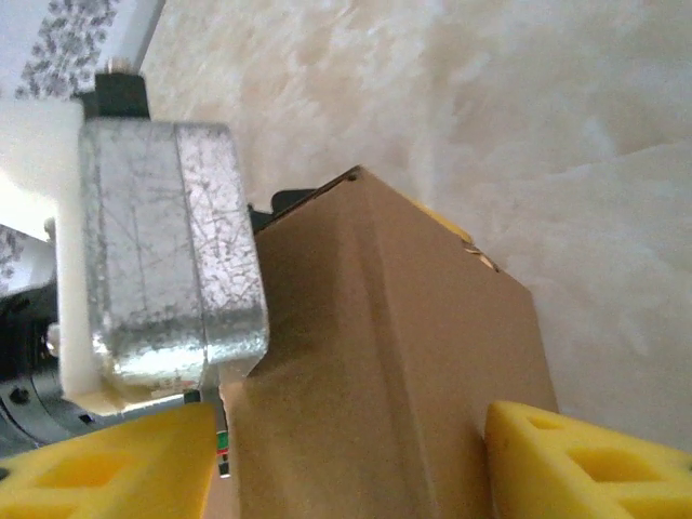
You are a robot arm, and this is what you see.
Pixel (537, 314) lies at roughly 20.4 centimeters from the camera.
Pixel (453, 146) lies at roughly 25.3 centimeters from the camera.
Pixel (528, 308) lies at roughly 19.3 centimeters from the camera.
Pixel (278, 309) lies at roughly 9.4 centimeters from the camera.
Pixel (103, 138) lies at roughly 6.3 centimeters from the camera.
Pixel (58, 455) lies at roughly 6.8 centimeters from the camera.
